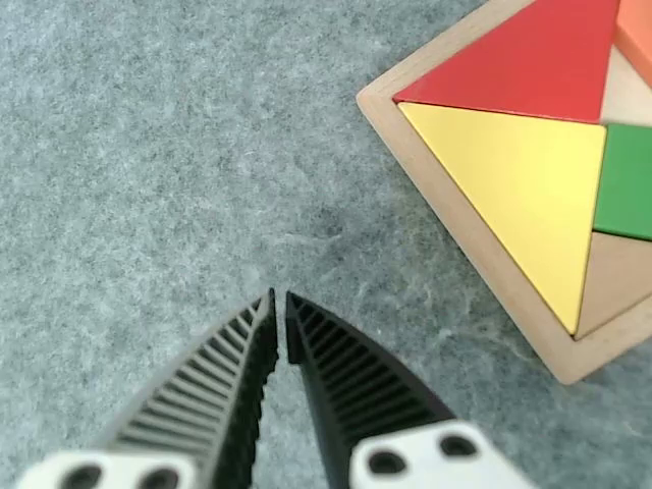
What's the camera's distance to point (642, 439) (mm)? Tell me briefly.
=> 142 millimeters or so.
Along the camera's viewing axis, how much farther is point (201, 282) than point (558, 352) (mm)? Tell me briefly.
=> 37 millimeters more distance.
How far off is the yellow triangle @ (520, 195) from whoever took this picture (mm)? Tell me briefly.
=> 155 millimeters or so.
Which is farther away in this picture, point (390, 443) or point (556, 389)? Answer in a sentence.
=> Point (556, 389) is the farther one.
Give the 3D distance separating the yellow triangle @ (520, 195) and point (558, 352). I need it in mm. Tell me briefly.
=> Roughly 52 millimeters in a straight line.
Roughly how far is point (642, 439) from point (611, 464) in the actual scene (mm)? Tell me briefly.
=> Around 12 millimeters, point to point.
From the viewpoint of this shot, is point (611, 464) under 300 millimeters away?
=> Yes.
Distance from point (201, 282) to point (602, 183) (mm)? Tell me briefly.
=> About 146 millimeters, straight-line.
